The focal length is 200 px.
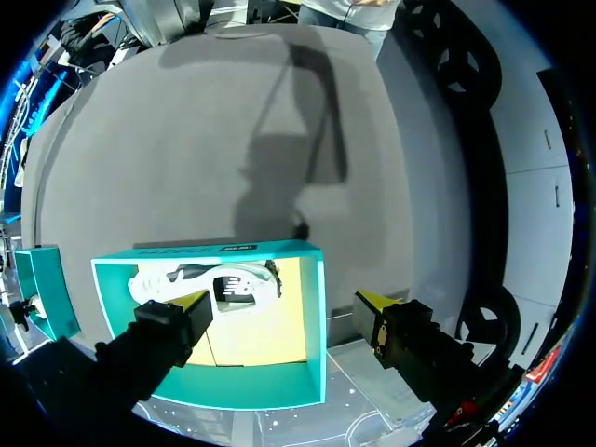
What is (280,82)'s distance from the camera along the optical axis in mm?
363

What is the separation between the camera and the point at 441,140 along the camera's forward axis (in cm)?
42.8

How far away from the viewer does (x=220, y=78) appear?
344mm

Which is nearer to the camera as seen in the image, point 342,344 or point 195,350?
point 195,350

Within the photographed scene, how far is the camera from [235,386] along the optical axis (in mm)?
288

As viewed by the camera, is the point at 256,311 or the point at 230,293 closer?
the point at 256,311

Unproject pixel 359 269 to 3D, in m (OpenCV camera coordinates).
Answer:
(0.146, 0.099, 0.394)

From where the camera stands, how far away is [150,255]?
23.6 cm

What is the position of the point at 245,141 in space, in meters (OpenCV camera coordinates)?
(-0.090, -0.161, 0.358)

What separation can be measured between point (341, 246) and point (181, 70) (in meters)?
0.582

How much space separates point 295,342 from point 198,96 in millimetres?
584

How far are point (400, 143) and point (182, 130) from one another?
503 mm

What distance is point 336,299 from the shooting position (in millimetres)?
388

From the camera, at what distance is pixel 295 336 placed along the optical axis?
0.371 metres

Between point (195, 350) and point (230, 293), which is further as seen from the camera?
point (195, 350)

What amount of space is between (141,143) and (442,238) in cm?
80.4

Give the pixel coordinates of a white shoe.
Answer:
[215,284]

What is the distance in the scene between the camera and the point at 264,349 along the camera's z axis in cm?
36.1
